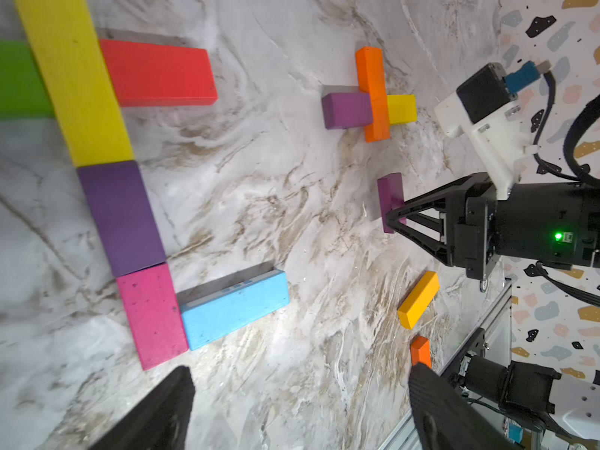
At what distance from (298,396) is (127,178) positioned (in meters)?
0.235

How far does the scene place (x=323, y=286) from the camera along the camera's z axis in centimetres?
26.5

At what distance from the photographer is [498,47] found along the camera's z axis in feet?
1.742

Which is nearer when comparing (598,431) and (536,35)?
(598,431)

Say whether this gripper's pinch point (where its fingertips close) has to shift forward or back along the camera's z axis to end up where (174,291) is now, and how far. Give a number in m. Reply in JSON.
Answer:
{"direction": "forward", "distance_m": 0.073}

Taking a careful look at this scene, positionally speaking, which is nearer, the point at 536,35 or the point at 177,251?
the point at 177,251

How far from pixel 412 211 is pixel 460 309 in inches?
13.37

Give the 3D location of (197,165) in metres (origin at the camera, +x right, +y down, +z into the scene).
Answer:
(-0.075, -0.040, 0.186)

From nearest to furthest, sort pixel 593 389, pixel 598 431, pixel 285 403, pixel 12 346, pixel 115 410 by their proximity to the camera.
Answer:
pixel 12 346 < pixel 115 410 < pixel 285 403 < pixel 598 431 < pixel 593 389

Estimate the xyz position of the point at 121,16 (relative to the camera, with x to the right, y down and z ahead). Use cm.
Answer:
(-10.8, -11.8, 15.8)

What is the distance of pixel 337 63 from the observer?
0.265 meters

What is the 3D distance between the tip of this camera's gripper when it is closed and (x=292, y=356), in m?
0.165

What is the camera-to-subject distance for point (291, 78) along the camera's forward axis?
23.2 centimetres

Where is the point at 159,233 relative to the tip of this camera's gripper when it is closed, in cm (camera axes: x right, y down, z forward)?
(-8.9, -4.8, 6.7)

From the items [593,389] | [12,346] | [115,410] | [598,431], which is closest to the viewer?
[12,346]

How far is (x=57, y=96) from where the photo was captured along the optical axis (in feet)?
0.431

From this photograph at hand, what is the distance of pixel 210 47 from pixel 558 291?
2.733ft

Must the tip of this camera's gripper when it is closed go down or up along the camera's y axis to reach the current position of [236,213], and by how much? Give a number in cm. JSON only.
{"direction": "up", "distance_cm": 6.1}

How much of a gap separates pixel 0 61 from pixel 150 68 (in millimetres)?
62

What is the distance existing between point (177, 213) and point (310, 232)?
122 millimetres

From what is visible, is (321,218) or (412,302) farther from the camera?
(412,302)

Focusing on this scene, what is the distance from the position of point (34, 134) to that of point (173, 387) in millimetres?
148

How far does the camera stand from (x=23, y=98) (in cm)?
12.5

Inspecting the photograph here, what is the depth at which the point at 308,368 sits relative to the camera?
0.256 m

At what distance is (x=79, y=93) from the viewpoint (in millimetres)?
136

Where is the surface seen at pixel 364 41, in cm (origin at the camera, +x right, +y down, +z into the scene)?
(7.2, -19.1, 28.8)

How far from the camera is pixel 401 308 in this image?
345 mm
